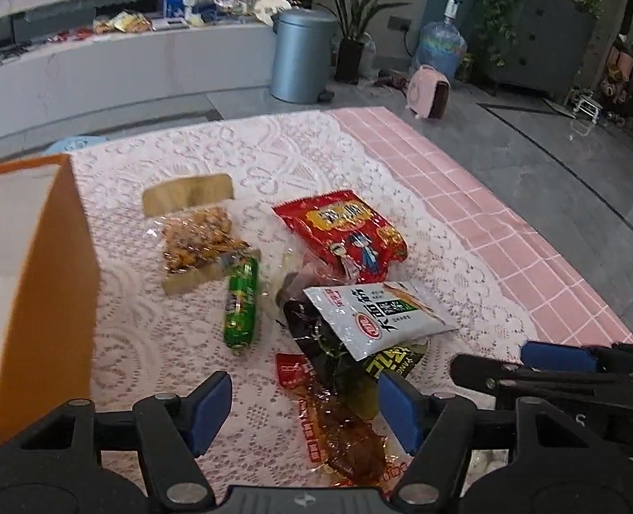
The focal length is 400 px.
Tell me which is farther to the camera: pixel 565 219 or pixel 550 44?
pixel 550 44

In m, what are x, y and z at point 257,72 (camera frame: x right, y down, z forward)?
(-0.253, -0.818, 1.602)

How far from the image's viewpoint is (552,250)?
0.441 m

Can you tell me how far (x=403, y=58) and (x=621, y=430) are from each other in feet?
8.301

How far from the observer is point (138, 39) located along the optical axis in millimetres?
1253

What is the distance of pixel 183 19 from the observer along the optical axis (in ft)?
4.594

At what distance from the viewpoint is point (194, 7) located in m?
1.368

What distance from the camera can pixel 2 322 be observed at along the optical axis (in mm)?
240

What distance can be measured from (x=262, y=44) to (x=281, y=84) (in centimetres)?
20.7

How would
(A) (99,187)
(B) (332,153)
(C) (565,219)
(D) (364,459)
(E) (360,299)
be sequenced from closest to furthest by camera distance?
(D) (364,459), (E) (360,299), (A) (99,187), (B) (332,153), (C) (565,219)

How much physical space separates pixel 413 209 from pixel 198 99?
1368 millimetres

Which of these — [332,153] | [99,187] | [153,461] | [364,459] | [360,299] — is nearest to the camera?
[153,461]

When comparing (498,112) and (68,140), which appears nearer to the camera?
(68,140)

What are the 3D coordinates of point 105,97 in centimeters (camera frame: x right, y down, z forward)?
(-84.0, -65.9, 133.9)

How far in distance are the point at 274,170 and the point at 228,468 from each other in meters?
0.328

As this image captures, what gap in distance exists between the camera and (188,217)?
33.6 centimetres

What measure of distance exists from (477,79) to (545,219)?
154.4cm

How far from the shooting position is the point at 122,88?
135.6 centimetres

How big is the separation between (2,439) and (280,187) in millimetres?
361

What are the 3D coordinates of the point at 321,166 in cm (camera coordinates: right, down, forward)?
(0.6, -10.8, 46.7)

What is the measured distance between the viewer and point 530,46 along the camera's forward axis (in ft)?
7.146

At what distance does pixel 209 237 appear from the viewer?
32.1 cm

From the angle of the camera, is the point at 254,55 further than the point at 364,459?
Yes
